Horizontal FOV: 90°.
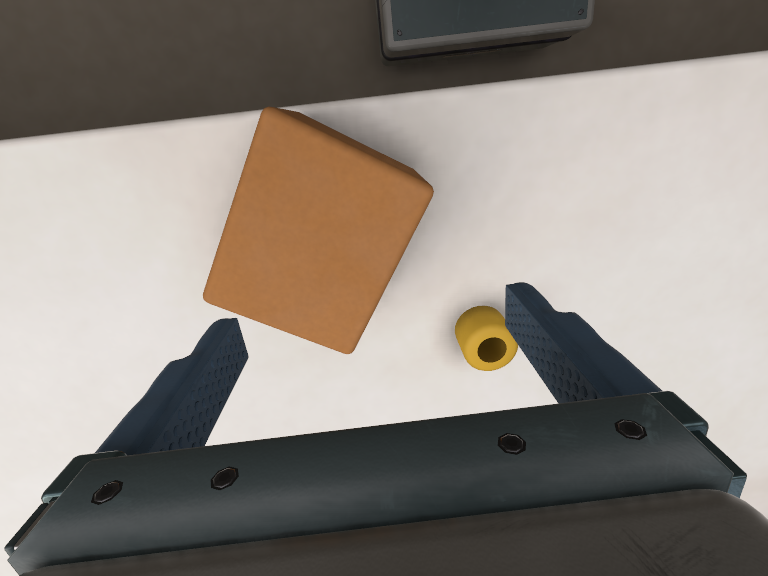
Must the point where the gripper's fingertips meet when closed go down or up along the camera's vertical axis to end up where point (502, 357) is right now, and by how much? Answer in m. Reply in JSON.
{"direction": "down", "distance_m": 0.071}

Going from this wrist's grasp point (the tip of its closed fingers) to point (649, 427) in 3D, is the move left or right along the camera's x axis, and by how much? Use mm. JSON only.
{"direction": "right", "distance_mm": 50}

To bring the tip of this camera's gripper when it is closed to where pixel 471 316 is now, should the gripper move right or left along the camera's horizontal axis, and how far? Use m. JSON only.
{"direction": "right", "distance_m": 0.115}

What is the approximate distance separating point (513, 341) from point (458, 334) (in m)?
0.068

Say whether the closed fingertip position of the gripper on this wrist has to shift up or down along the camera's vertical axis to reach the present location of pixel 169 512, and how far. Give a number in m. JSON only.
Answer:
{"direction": "down", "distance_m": 0.022}

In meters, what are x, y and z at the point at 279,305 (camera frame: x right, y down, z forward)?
(-0.095, 0.016, 0.350)

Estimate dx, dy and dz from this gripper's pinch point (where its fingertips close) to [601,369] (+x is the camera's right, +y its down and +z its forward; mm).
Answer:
(61, 7, -62)

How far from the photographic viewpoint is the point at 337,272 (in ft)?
1.117

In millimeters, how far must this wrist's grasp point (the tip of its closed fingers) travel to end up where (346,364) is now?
382

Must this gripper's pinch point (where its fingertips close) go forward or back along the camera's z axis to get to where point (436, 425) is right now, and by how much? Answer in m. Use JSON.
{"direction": "back", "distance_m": 0.090}

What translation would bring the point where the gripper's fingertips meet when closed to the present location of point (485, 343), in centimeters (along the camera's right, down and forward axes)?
(14.0, 6.0, 35.1)

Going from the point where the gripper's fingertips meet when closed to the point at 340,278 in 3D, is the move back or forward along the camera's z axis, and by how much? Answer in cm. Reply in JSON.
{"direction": "forward", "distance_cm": 18.0}

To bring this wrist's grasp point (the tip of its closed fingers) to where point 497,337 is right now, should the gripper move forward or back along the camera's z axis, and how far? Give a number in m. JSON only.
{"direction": "forward", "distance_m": 0.298}

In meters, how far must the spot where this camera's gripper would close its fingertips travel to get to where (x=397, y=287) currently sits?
0.327

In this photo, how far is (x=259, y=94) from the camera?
1.035 meters

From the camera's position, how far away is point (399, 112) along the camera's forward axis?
410mm

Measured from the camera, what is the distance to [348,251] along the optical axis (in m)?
0.333

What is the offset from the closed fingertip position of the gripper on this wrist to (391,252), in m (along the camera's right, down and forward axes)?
(0.011, -0.045, 0.172)

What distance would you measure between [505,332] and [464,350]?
0.053 m

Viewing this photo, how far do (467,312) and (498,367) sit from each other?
0.078m
